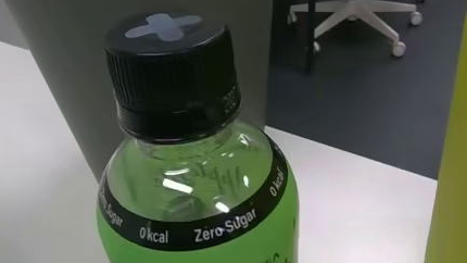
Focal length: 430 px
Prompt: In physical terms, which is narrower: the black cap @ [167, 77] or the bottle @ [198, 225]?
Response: the black cap

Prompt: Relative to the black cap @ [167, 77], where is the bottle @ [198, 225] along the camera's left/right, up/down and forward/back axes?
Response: 0.005m to the right, 0.034m down, 0.015m forward

